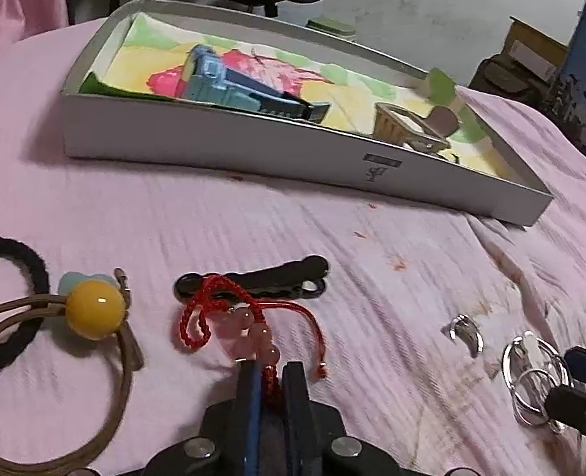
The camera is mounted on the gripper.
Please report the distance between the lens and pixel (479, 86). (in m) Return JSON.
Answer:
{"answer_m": 1.42}
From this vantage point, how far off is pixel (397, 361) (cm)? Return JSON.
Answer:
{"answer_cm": 13}
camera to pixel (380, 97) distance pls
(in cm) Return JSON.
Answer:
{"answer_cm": 37}
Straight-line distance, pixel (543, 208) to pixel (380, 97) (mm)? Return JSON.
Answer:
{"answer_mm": 192}
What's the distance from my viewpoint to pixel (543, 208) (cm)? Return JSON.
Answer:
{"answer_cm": 27}
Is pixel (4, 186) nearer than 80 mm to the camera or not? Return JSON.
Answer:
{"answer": false}
